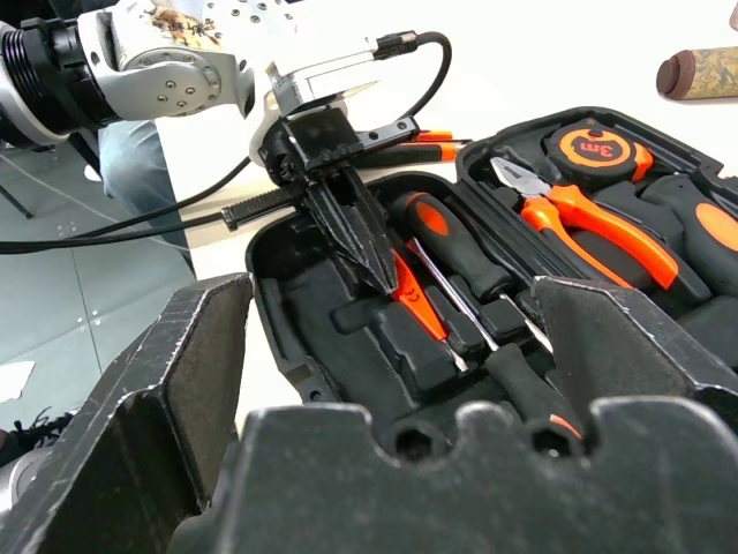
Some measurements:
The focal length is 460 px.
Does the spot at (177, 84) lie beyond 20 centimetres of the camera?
yes
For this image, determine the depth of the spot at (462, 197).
approx. 28.6 centimetres
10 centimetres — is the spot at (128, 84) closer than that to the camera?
no
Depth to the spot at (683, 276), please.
approx. 24.0 centimetres
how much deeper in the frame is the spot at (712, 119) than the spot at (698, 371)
approx. 29.9 centimetres
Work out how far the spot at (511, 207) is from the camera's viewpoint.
approx. 28.2 centimetres
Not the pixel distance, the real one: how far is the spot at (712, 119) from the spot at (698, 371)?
approx. 40.3 centimetres
